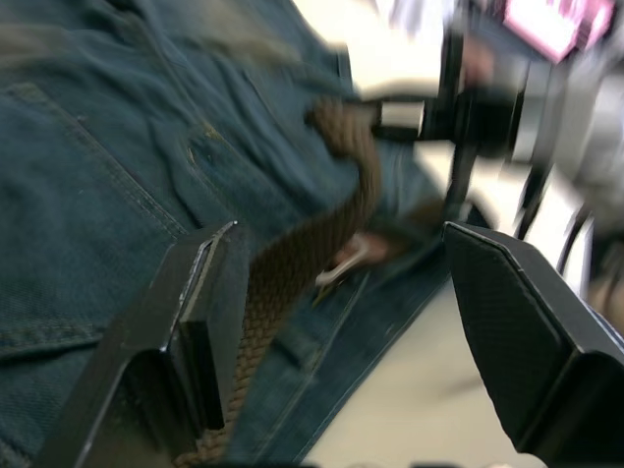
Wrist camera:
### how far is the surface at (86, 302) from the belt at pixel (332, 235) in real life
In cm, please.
12.0 cm

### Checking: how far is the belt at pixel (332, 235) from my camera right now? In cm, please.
20.5 cm

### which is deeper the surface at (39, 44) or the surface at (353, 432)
the surface at (39, 44)

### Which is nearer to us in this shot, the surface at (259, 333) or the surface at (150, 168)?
the surface at (259, 333)

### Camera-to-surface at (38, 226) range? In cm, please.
18.3 cm

